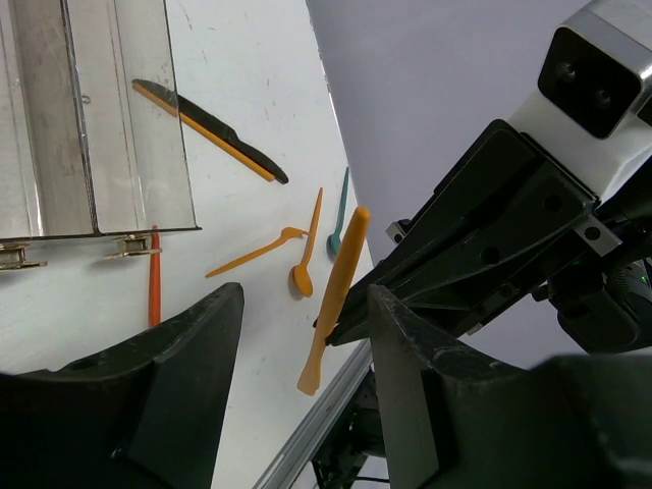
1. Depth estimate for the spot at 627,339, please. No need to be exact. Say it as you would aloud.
twenty-five centimetres
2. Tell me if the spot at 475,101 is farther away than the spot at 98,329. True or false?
true
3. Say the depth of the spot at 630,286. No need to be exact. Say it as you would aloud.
twenty-five centimetres
